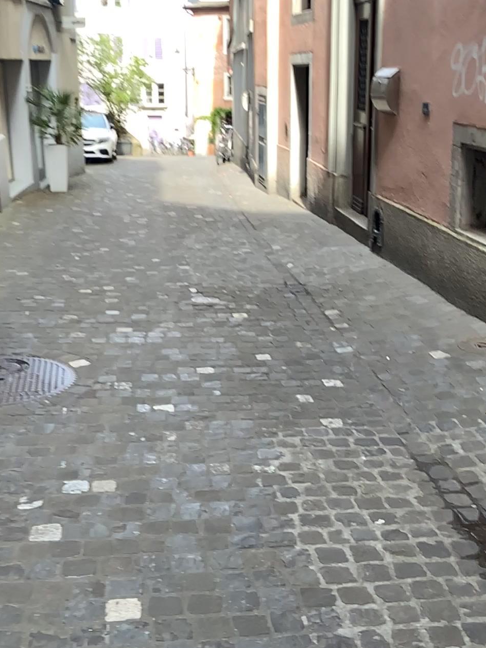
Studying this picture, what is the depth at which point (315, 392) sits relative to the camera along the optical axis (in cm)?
380

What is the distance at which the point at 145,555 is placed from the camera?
251 centimetres

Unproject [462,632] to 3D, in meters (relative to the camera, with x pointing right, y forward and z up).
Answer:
(0.58, 2.22, -0.81)

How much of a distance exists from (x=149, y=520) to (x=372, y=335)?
2180mm

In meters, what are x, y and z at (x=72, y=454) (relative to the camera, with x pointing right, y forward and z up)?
(-0.65, 3.13, -0.49)

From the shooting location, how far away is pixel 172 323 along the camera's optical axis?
475 centimetres

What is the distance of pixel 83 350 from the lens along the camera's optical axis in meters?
4.29

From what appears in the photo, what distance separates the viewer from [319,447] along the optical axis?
3.27m

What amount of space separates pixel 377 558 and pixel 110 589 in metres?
0.80

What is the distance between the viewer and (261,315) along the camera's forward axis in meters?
4.91

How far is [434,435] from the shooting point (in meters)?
3.35

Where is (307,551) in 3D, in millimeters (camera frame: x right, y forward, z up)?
(198, 2567, -695)

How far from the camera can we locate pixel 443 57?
4.92 meters

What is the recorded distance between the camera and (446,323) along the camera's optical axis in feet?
15.3
